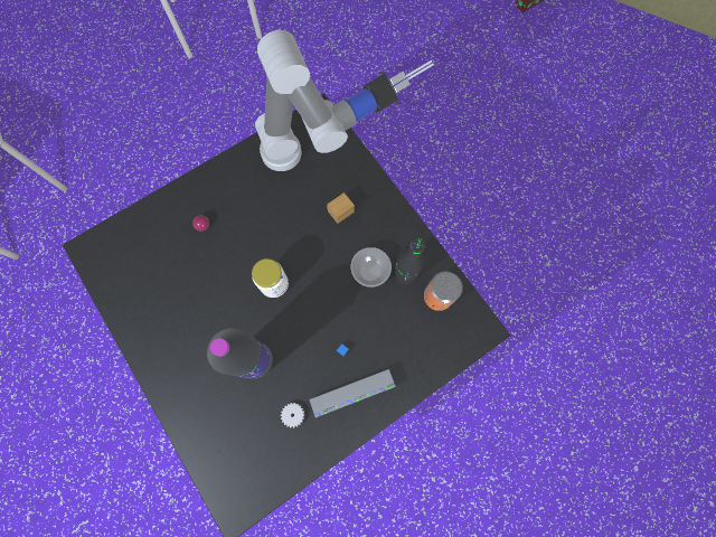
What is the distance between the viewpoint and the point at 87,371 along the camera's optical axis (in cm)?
200.5

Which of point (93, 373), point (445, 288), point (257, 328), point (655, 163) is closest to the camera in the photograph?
point (445, 288)

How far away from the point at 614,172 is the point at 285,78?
196.9 centimetres

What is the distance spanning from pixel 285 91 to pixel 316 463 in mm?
822

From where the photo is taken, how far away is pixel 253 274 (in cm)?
105.8

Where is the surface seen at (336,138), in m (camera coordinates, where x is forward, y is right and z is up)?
(1.083, -0.051, 0.304)

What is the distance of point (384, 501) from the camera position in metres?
1.89

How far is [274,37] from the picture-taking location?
0.92m

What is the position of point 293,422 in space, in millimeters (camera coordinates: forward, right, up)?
(1067, -148, -354)

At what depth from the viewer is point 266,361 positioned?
1.05m

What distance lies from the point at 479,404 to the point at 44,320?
1950mm

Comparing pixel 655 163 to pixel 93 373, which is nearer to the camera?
pixel 93 373

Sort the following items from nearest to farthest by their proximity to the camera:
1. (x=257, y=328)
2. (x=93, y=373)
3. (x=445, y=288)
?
1. (x=445, y=288)
2. (x=257, y=328)
3. (x=93, y=373)

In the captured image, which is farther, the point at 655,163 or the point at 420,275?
the point at 655,163

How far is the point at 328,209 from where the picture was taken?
120.6cm

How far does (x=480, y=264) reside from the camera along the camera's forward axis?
7.084 feet

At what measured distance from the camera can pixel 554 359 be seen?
2048 millimetres

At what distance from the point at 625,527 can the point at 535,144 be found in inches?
68.50

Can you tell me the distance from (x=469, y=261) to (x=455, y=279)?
44.75 inches

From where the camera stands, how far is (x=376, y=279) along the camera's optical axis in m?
1.17

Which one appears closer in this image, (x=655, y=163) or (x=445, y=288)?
(x=445, y=288)

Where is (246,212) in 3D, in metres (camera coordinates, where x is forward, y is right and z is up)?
(1.220, -0.293, 0.149)

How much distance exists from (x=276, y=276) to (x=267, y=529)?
4.293 feet
